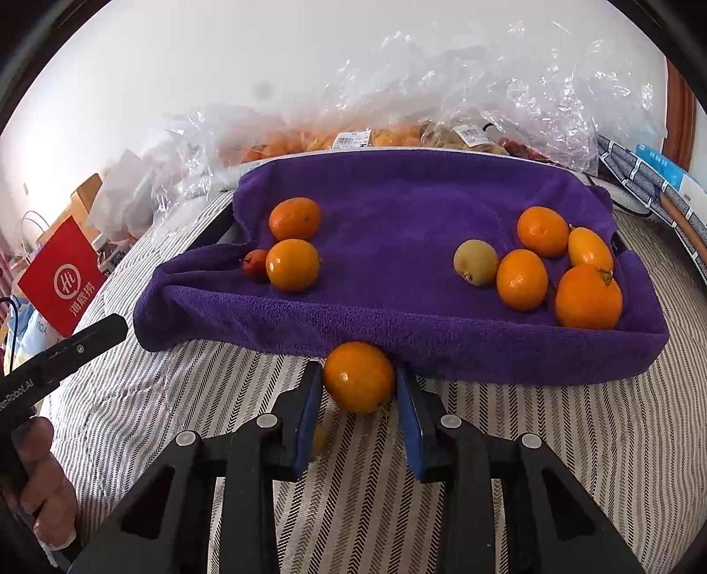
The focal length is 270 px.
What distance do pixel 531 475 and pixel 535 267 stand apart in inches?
4.35

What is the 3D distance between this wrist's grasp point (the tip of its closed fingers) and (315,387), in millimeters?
36

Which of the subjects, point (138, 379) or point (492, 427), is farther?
point (138, 379)

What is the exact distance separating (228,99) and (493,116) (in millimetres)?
447

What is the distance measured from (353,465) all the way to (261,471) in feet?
0.21

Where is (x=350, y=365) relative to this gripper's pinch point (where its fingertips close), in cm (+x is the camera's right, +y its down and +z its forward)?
(-0.4, -1.0, -2.1)

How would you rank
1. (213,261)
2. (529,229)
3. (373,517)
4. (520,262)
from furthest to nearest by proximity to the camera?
(213,261) → (529,229) → (520,262) → (373,517)

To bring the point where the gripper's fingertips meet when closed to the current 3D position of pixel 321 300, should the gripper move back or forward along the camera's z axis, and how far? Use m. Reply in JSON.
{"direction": "forward", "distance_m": 0.035}

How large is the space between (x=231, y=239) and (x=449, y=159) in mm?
216

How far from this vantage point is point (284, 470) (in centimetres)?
6.1

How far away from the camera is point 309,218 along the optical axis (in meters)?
0.20

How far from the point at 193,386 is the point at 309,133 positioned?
37.7 cm

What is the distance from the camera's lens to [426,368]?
11.9 cm

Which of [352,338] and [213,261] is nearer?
[352,338]

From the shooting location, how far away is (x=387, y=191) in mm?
243

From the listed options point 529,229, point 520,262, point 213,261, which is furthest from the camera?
point 213,261

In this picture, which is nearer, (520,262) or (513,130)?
(520,262)

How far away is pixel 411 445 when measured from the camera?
7.7cm

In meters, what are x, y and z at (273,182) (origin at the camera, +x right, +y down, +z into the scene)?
(-0.089, -0.124, 0.257)

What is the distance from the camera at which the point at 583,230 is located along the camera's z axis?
5.17 inches

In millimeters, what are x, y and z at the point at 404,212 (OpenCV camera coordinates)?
(38, -73, 215)

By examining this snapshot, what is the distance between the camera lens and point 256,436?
0.219ft

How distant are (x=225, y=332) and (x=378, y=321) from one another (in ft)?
0.32

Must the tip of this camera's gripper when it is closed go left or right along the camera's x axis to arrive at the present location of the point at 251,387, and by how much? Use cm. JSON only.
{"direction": "left", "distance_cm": 6.1}

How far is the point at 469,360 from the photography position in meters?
0.11

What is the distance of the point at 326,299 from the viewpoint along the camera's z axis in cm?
16.4

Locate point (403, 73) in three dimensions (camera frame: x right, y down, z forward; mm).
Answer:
(64, -321, 281)
